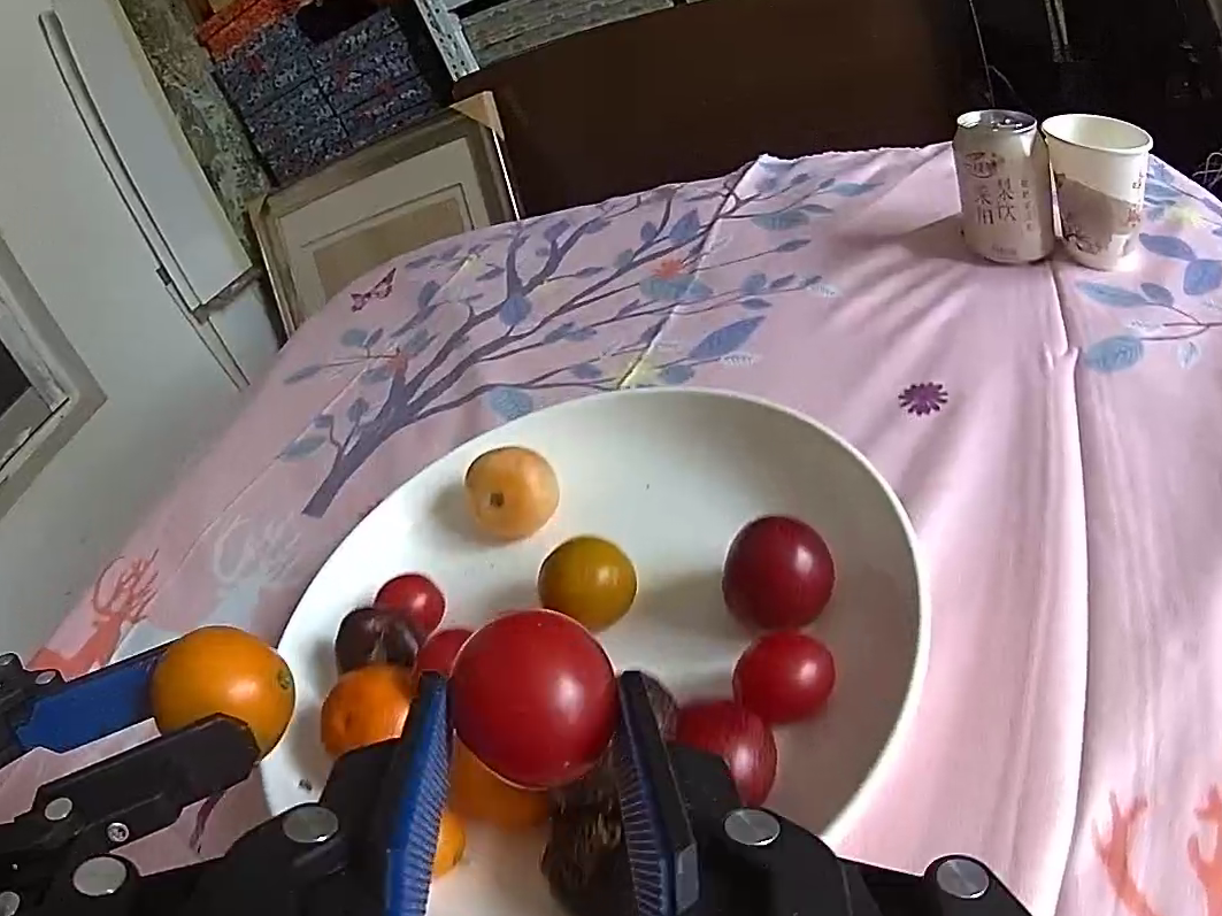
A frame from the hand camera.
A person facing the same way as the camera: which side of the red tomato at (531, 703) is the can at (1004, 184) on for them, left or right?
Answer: right
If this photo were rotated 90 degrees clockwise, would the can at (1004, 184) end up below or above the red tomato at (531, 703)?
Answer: below
